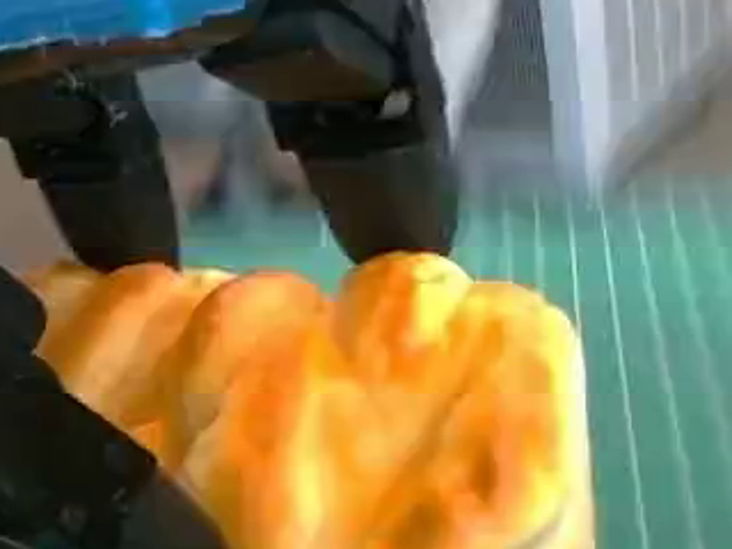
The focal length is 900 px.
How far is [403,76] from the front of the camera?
11.3cm

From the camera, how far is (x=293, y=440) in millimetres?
99

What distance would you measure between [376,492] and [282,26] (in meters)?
0.05

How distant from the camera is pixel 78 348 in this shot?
112mm

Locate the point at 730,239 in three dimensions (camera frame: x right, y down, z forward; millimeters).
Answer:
(152, -16, 407)

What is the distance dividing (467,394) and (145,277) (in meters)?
0.05

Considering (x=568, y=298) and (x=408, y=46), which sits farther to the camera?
(x=568, y=298)

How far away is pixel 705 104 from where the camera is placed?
112.5cm

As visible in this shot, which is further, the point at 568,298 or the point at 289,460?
the point at 568,298

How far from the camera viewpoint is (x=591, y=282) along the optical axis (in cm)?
39.3

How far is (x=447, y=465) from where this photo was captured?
99 mm

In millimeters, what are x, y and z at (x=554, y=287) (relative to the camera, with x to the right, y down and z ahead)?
(77, 4, 396)

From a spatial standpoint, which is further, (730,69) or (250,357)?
(730,69)

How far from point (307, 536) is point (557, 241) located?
34.5 cm

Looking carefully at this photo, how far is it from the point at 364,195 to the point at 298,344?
2.7cm

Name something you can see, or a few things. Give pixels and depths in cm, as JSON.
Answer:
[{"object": "bread", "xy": [346, 451], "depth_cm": 10.0}]

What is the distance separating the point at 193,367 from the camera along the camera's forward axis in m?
0.11

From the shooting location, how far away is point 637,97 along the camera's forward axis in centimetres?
99.8
